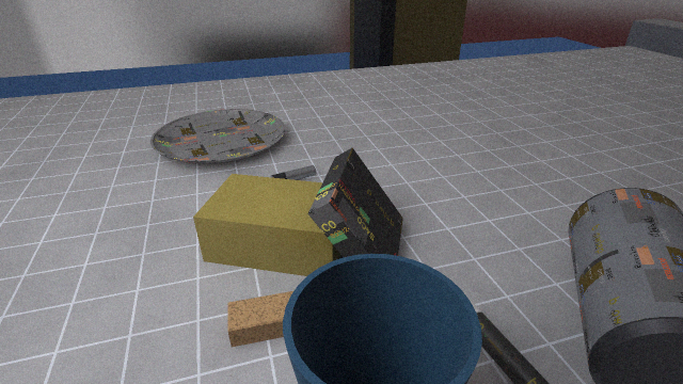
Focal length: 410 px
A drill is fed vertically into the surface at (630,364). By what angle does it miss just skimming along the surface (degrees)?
0
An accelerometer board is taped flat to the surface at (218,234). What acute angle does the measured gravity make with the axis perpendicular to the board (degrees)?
90
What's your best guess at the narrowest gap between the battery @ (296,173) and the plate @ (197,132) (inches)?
1.8
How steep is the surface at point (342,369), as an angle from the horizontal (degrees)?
82
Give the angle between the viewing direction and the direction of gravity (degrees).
59
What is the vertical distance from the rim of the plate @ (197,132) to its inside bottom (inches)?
0.4
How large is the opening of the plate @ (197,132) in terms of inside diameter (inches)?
5.7
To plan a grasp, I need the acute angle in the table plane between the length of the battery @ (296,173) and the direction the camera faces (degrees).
62
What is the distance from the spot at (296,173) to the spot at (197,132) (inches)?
6.7
